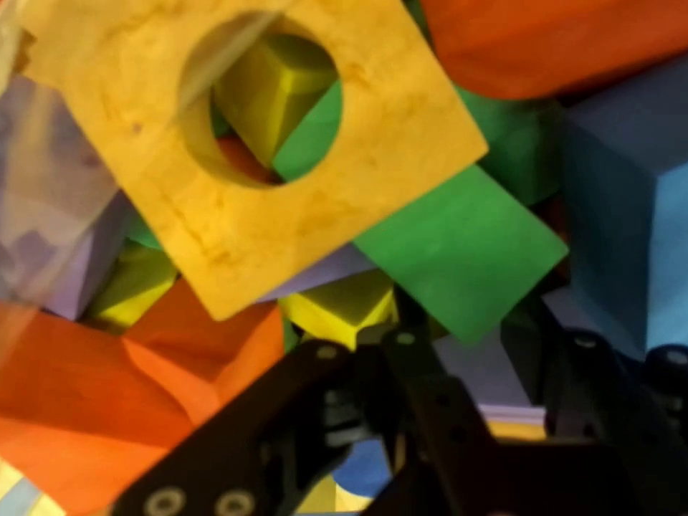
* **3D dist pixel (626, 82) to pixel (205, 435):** 12.5 cm
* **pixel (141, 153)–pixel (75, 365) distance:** 7.6 cm
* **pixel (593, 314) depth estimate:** 15.6 cm
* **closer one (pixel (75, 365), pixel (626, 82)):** pixel (626, 82)
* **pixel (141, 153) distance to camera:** 12.4 cm
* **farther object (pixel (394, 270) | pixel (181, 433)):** pixel (181, 433)
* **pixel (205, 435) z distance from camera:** 9.2 cm
